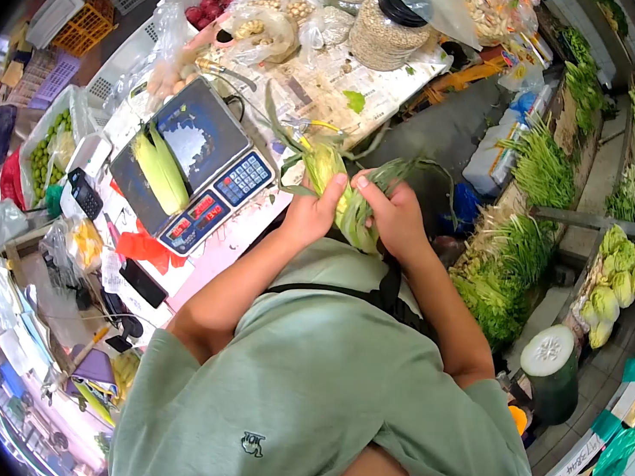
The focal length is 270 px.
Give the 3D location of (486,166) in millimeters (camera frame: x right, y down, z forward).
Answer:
(986, -430, 1294)

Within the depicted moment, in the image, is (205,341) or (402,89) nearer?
(205,341)

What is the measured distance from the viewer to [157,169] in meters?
0.467

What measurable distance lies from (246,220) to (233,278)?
0.310 meters

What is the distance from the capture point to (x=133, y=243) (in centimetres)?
55.9

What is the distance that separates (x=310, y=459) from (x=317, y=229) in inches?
11.70

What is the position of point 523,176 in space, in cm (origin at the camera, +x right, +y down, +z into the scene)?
(96.5, -29.6, 94.9)

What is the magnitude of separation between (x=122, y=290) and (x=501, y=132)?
2195 millimetres

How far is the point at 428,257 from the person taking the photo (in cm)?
34.5

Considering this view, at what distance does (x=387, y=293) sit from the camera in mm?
329

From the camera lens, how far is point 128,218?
2.013ft

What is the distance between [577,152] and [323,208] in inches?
72.20

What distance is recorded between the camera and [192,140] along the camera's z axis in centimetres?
50.9

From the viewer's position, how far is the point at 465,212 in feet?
4.754

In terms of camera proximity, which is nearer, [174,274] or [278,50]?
[278,50]

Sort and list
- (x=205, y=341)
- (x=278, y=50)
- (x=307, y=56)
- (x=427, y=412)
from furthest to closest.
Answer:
(x=307, y=56), (x=278, y=50), (x=205, y=341), (x=427, y=412)

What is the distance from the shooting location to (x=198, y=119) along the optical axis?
1.657ft

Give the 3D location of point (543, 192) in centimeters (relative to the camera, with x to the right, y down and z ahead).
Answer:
(112.6, -23.3, 95.8)

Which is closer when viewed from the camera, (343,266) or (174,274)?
(343,266)

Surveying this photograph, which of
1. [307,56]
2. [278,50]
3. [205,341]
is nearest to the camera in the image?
[205,341]

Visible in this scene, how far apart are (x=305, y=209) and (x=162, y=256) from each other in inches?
19.27

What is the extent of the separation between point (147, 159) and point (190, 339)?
0.372 metres

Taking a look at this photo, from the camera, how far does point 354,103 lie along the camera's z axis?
0.637 m
